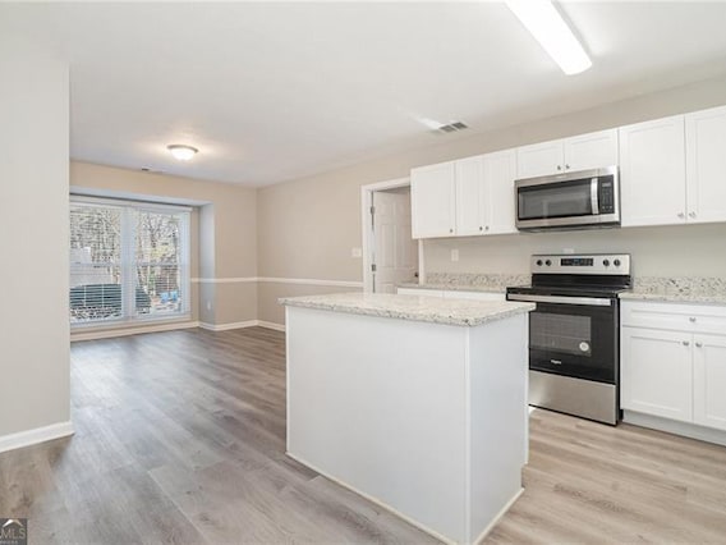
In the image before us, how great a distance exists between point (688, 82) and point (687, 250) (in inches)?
49.1

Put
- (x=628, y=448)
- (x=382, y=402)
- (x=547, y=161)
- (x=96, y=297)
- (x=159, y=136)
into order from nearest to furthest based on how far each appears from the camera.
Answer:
1. (x=382, y=402)
2. (x=628, y=448)
3. (x=547, y=161)
4. (x=159, y=136)
5. (x=96, y=297)

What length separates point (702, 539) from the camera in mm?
1630

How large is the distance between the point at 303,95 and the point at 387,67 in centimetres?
79

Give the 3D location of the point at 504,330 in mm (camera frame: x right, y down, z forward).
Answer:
(634, 262, 1774)

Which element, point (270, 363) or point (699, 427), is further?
point (270, 363)

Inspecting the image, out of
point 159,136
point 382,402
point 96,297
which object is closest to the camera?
point 382,402

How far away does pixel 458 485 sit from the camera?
1.57 m

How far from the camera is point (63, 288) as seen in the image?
257 centimetres

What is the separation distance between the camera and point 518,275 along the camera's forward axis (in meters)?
3.83

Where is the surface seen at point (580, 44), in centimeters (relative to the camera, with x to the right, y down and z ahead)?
(135, -141, 245)

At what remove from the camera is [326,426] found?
2.09 metres

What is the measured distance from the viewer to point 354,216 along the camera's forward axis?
5.43 meters

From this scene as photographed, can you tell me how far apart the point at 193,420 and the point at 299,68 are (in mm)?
2612

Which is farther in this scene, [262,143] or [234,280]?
[234,280]

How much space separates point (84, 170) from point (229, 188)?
2.11 metres

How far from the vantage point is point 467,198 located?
3.81 meters

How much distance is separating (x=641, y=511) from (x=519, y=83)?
9.11ft

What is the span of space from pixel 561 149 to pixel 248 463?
324 centimetres

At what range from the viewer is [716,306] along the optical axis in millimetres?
2449

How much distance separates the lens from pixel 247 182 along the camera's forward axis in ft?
21.6

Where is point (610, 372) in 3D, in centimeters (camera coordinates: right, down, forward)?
(175, 71, 280)

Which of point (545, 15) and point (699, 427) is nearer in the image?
point (545, 15)
